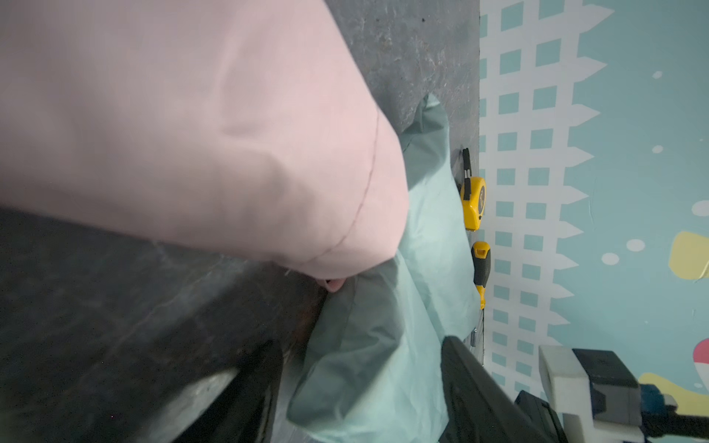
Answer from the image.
Scrolling through this picture from its lower end, which of the screwdriver at x=481, y=248 or the pink sleeve at x=195, y=125 do you come across first?
=> the screwdriver
If I slice the image with a vertical cut through the gripper, which piece, right or left, would contain the screwdriver at x=481, y=248?
=> right
To shove the screwdriver at x=481, y=248 toward the middle of the image, which side of it do you press on, left or right?
=> right
If this photo were rotated 180 degrees, would the pink sleeve at x=195, y=125 end up left of centre?
=> no
A rope from the camera is just long enough to reach the pink sleeve at x=195, y=125. Would it reach the screwdriver at x=481, y=248 too?
=> no
After a top-bottom mirror of this image, would the pink sleeve at x=195, y=125 sit in the right or left half?
=> left
